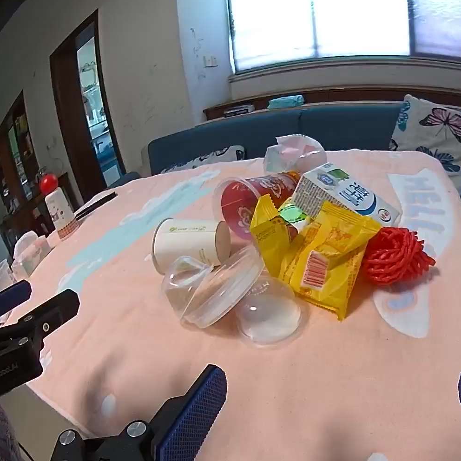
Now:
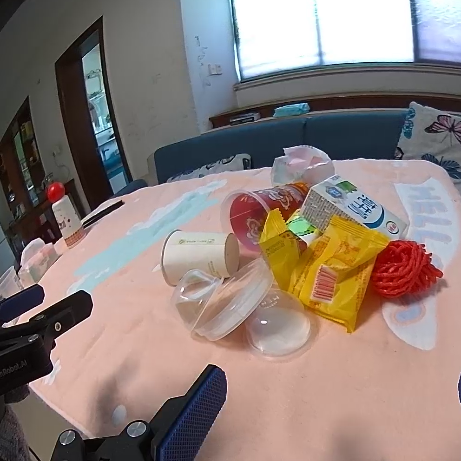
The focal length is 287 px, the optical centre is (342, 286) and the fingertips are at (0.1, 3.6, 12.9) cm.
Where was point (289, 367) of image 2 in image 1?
[279, 355]
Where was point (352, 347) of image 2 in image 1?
[343, 335]
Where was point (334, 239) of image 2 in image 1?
[325, 225]
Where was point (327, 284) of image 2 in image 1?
[318, 270]
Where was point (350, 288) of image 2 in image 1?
[341, 275]
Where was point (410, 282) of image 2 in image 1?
[401, 269]
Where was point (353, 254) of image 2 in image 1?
[345, 240]
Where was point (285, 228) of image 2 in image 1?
[275, 214]
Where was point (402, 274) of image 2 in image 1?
[394, 261]
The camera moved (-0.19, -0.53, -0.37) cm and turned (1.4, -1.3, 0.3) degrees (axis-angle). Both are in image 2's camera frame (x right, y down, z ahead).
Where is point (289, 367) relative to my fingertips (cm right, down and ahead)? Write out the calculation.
Same point in image 1: (279, 355)
Lens distortion: small
Without the rotation = (279, 355) rotated by (-1.4, 1.3, -0.3) degrees = (286, 362)
Parallax in y = 362 - 367 = -5 px, too small to triangulate
Depth: about 22.5 cm
Right of the camera: about -4.4 cm
Down from the camera: about 6.6 cm
Offset = (right, down, depth) - fingertips = (-4.4, 6.6, 22.5) - (0.1, 3.6, 12.9) = (-4.5, 3.0, 9.6) cm
Between the fingers? no
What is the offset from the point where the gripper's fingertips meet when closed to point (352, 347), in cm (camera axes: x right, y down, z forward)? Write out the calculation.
Same point in image 1: (343, 335)
Lens distortion: small
Without the rotation = (343, 335) rotated by (-1.4, 1.3, -0.3) degrees = (350, 342)
Parallax in y = 342 - 347 = -5 px, too small to triangulate
Depth: about 23.8 cm
Right of the camera = (x - centre x) * depth / focal length = (352 - 342) * 23.8 / 287 = 0.8 cm
Down from the camera = (y - centre y) * depth / focal length = (347 - 286) * 23.8 / 287 = 5.1 cm
Offset = (right, down, depth) - fingertips = (0.8, 5.1, 23.8) - (0.1, 3.6, 12.9) = (0.7, 1.5, 10.9) cm
Between the fingers? no
